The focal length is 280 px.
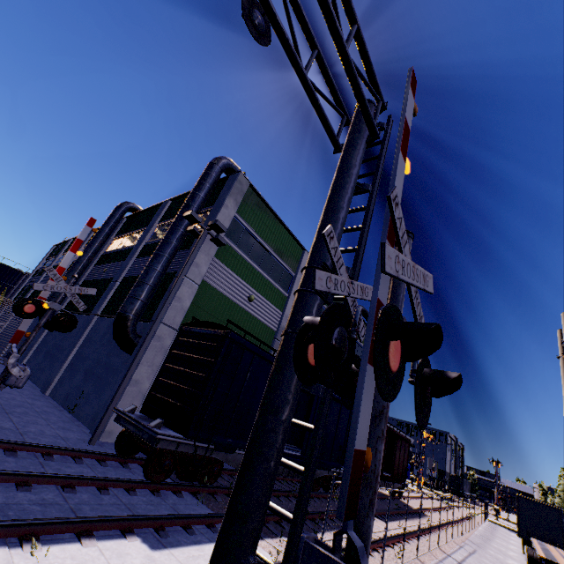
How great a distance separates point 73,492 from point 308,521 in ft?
26.0

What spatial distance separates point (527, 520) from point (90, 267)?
40.3m

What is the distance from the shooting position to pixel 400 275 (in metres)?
2.73

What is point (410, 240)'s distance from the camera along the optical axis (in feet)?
11.1

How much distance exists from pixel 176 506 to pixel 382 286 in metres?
8.40

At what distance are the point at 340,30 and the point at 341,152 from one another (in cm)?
202

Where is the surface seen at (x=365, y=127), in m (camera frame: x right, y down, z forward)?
(1.66, -3.09, 5.63)

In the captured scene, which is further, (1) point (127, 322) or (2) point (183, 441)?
(1) point (127, 322)

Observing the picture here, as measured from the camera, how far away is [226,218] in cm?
1612

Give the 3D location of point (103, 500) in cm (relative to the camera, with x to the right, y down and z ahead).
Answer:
(-402, 494, 636)

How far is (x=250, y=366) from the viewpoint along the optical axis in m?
10.3

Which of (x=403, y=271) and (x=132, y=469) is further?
(x=132, y=469)

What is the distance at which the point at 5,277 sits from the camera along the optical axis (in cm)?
5175

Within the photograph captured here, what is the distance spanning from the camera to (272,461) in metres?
3.14

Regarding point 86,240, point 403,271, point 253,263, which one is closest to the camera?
point 403,271

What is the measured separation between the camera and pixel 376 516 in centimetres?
1475

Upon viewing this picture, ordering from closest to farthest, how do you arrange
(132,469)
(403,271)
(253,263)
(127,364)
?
(403,271) < (132,469) < (127,364) < (253,263)

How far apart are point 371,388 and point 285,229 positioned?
1891 cm

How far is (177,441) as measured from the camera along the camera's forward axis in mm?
8070

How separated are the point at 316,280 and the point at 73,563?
557 centimetres

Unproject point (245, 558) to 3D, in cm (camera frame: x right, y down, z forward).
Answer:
(-36, 273, 278)

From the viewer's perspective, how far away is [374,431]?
2.48m

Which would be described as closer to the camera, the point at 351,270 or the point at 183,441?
the point at 351,270
